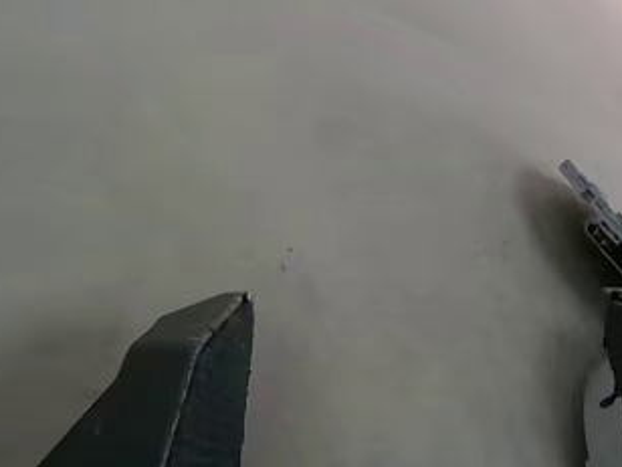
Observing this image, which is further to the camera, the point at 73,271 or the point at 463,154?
the point at 463,154

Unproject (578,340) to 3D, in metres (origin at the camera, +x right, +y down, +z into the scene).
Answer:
(0.074, 0.030, 0.218)

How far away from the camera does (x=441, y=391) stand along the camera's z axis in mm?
163

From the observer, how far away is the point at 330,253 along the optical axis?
0.165m

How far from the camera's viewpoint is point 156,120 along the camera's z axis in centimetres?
15.2

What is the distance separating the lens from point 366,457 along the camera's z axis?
0.137m

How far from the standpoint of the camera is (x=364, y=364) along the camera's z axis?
0.151 meters

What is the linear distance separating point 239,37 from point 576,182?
11.5cm

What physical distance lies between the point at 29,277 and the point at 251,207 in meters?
0.053

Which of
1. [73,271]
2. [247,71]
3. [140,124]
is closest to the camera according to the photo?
[73,271]

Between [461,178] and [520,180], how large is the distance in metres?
0.038

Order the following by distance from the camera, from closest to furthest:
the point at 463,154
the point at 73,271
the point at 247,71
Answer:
the point at 73,271
the point at 247,71
the point at 463,154

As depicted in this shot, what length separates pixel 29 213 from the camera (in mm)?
119

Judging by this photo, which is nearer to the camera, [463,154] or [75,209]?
[75,209]

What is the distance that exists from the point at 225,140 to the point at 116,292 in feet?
0.170

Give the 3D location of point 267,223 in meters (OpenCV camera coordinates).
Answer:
(-0.008, -0.002, 0.157)

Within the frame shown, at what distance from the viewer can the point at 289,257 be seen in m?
0.155

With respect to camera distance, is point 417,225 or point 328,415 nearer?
point 328,415

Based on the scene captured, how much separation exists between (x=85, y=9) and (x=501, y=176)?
142mm

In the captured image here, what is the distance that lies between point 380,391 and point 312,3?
12.7 centimetres

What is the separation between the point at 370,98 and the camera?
0.729 ft

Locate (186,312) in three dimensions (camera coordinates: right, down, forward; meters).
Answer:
(-0.016, 0.010, 0.106)

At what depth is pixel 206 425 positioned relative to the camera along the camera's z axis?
0.275ft
